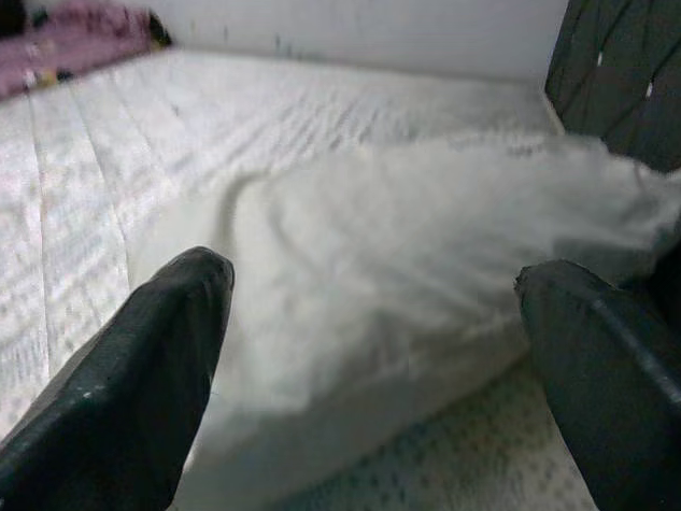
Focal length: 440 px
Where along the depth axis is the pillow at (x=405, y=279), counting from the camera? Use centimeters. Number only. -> 31.7
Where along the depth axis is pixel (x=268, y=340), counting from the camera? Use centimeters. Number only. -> 26.6
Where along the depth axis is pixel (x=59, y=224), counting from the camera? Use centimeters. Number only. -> 61.7
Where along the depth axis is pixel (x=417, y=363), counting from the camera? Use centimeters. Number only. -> 29.6
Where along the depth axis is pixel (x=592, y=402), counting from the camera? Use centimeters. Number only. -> 7.5
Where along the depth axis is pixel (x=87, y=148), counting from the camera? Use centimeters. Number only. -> 82.6
